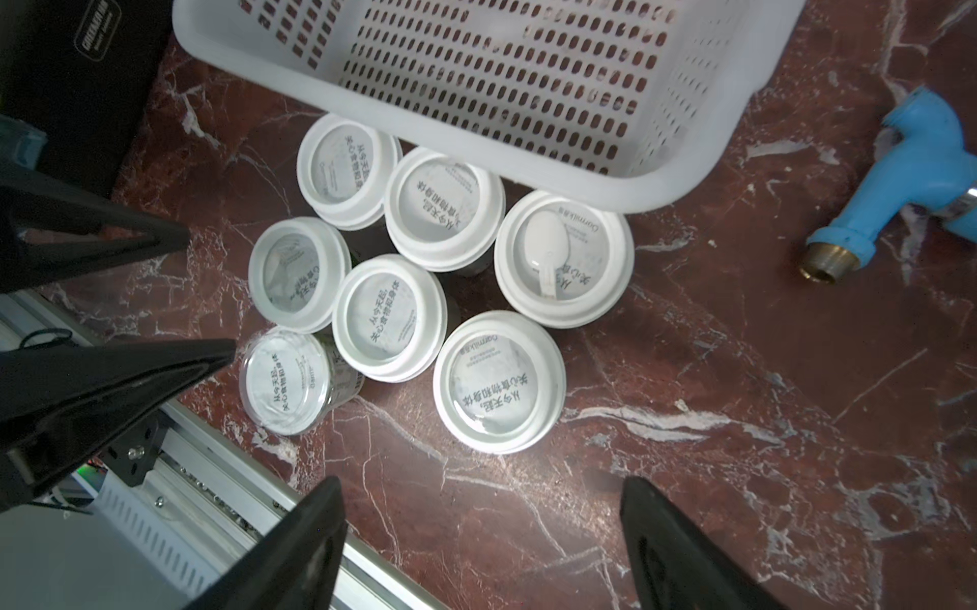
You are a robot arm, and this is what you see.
Need to move the gripper toward the basket near (592, 98) — which way sideways should it go? right
Which way in the image should the gripper move, vertically, to close in on the yogurt jar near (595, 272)? Reply with up or down. up
quick one: does the yogurt jar have to move left or right to line up with the gripper? left
In the image, is the yogurt jar up or down from the basket near (592, 98)? down
